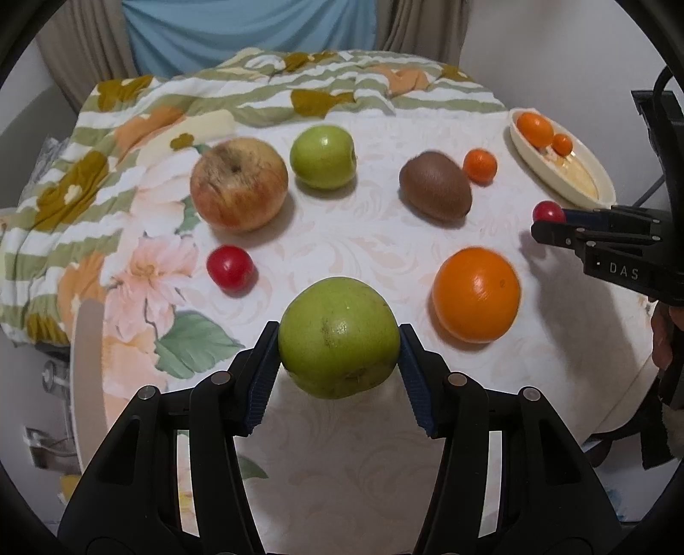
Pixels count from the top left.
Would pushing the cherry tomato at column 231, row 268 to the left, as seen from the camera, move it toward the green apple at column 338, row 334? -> no
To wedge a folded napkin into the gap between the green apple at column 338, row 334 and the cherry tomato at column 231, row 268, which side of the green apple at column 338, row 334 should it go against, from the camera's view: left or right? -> left
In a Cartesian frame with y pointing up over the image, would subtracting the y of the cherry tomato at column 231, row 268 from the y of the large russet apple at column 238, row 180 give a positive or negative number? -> positive
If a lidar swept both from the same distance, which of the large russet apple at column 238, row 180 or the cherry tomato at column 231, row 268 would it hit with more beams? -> the large russet apple
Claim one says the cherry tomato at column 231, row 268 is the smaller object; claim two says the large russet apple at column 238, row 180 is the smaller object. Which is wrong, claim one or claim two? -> claim two
